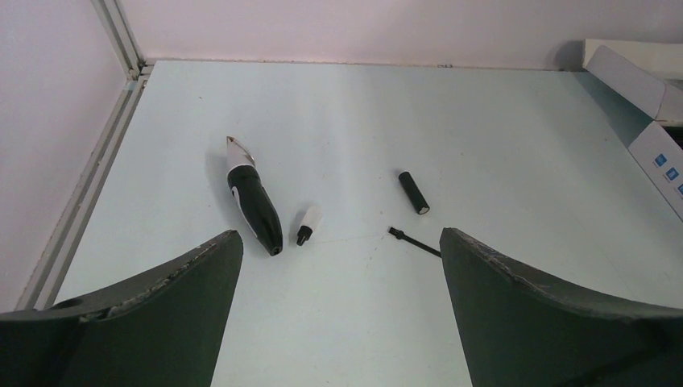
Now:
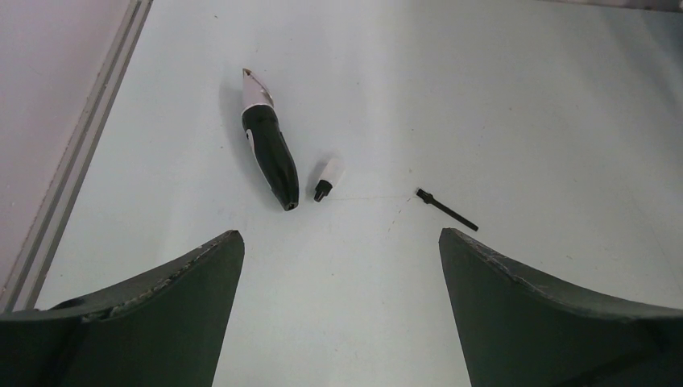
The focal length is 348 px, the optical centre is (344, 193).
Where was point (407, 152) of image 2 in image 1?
[376, 197]
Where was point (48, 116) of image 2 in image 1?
[46, 190]
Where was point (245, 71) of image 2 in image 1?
[228, 138]
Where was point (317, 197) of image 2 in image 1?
[299, 242]
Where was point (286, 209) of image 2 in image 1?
[271, 254]
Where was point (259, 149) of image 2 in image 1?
[244, 203]
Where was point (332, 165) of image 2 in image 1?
[311, 212]
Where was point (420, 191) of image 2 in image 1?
[391, 229]
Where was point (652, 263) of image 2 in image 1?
[604, 273]
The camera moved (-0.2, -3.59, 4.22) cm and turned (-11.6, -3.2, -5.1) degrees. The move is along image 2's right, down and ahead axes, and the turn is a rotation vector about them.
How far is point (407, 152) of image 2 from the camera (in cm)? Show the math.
Match in image 1: (376, 197)
Lens distortion: small
Without the rotation = (376, 197) rotated by (11.6, 3.2, 5.1) degrees = (399, 129)
Disparity in y = 129 − 152 = -23 px
Pixels from centre = 129 − 193 = -64 px
Depth = (focal length × move down − pixels from centre × move ahead) / disparity = (348 × (-3.59) − (-64) × 4.22) / (-23) = (-1249.32 − (-270.08)) / (-23) = -979.24 / (-23) = 42.6 cm
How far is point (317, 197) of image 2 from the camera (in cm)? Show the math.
Match in image 1: (299, 242)
Lens distortion: small
Without the rotation = (299, 242) rotated by (11.6, 3.2, 5.1) degrees = (318, 168)
Disparity in y = 168 − 197 = -29 px
Pixels from centre = 168 − 193 = -25 px
Depth = (focal length × move down − pixels from centre × move ahead) / disparity = (348 × (-3.59) − (-25) × 4.22) / (-29) = (-1249.32 − (-105.5)) / (-29) = -1143.82 / (-29) = 39.4 cm
